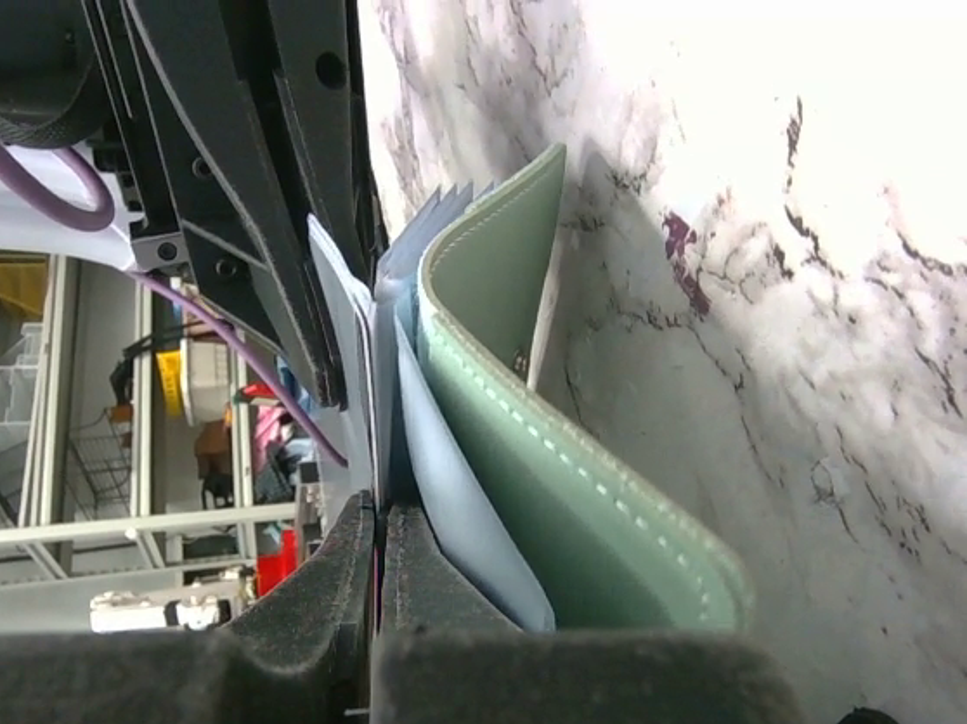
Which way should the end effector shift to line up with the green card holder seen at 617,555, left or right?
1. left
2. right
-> 2
